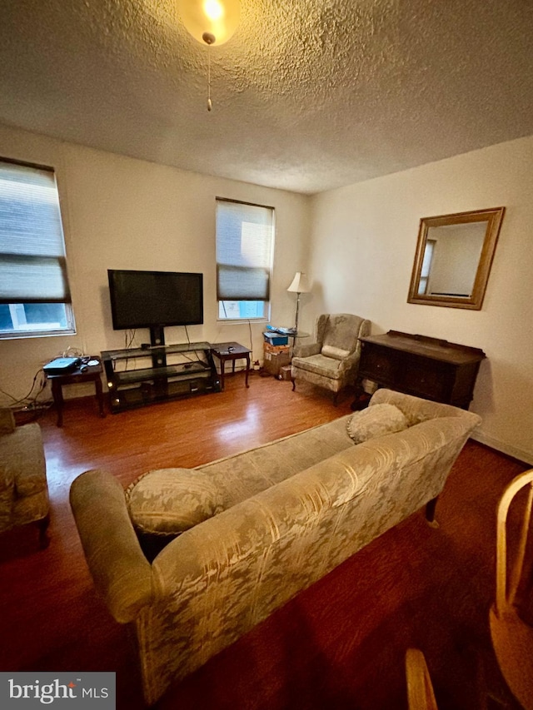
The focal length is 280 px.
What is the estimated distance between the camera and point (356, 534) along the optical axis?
3.98 feet

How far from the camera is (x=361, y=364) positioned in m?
3.09

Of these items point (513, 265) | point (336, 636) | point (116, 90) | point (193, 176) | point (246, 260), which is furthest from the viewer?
point (246, 260)

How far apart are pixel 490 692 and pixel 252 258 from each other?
4.06 meters

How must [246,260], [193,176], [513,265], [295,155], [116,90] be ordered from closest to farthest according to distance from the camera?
1. [116,90]
2. [513,265]
3. [295,155]
4. [193,176]
5. [246,260]

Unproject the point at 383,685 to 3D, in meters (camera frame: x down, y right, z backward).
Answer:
(1.23, 0.43, -1.03)

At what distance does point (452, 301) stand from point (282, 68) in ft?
7.54

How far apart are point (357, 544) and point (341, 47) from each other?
7.98 feet

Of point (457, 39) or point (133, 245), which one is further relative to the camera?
point (133, 245)

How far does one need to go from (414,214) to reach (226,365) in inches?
117

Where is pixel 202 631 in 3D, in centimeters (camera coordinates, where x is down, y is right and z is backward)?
(82, -19, -83)

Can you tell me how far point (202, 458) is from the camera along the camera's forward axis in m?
2.24

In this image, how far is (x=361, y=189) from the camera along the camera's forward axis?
3.40 meters

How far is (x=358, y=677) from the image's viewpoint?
1056 mm

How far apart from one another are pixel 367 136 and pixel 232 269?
6.99 ft

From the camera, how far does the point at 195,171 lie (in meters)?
3.26

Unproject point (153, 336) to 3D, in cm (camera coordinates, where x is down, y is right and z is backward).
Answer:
(-22, -136, -335)

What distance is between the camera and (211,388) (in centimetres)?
352

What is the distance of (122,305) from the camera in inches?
118

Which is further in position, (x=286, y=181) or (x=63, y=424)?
(x=286, y=181)

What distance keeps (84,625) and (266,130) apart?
128 inches

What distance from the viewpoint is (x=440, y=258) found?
274 cm
